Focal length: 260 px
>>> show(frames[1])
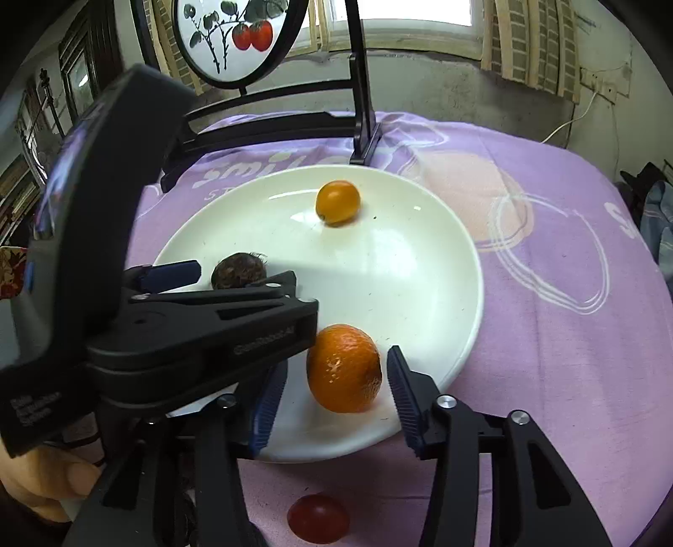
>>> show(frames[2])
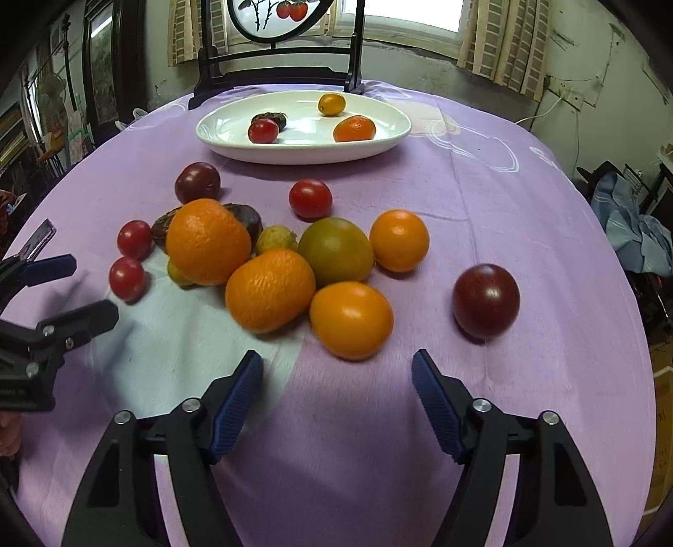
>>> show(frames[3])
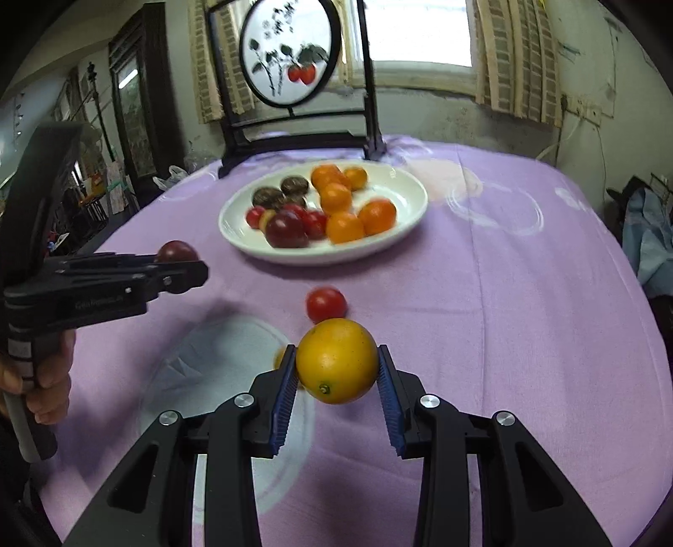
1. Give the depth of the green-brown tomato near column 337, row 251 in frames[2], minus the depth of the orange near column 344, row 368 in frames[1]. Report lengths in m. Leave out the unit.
0.022
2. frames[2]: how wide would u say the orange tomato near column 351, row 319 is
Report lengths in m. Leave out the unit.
0.038
